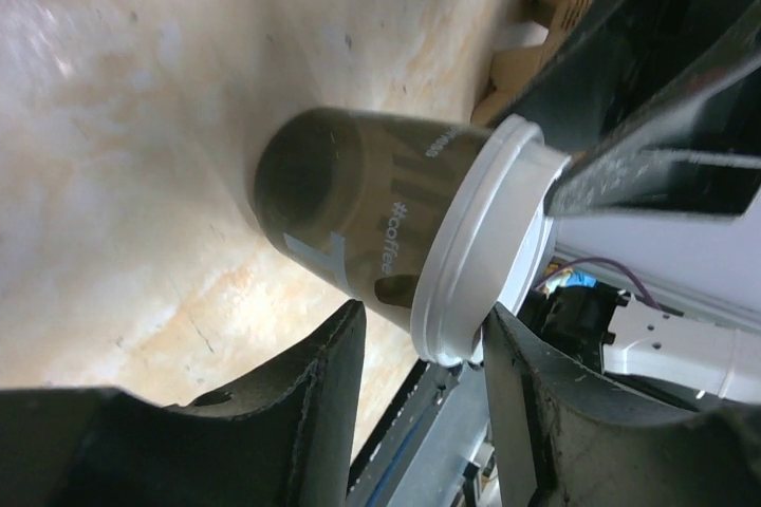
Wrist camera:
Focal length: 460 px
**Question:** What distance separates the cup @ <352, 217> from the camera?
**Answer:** Somewhere near 14.5 centimeters.

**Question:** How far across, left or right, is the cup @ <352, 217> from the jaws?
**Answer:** Close to 2.2 centimeters left.

